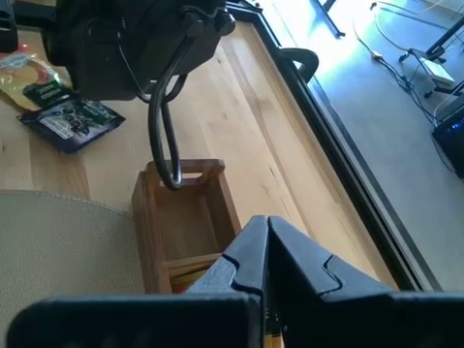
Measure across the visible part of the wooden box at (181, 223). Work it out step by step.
True span ~ 8.7 cm
Edge pixels: (136, 231), (235, 215)
Span in pixels = sqrt((235 - 136)**2 + (231 - 215)**2) = 100 px
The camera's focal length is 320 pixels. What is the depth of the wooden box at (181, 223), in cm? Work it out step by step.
Depth = focal length * true span / span in pixels = 320 * 8.7 / 100 = 27.8 cm
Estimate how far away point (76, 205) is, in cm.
27.4
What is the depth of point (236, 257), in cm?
7.3
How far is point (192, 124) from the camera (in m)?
0.383
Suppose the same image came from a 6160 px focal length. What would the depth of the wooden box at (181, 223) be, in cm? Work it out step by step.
Depth = focal length * true span / span in pixels = 6160 * 8.7 / 100 = 535.9 cm
